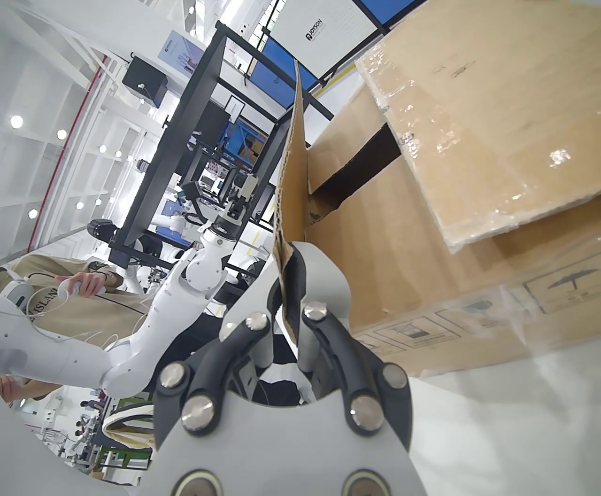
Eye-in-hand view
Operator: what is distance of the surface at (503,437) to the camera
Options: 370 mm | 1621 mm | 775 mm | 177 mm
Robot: 177 mm
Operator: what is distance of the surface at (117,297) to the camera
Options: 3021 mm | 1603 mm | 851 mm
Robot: 851 mm
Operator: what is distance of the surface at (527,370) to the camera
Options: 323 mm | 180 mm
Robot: 180 mm
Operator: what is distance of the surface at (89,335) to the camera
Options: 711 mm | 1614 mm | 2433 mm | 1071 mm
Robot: 711 mm
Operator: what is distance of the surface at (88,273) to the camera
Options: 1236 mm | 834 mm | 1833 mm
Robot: 834 mm
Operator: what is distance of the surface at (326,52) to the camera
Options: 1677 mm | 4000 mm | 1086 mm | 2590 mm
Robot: 2590 mm
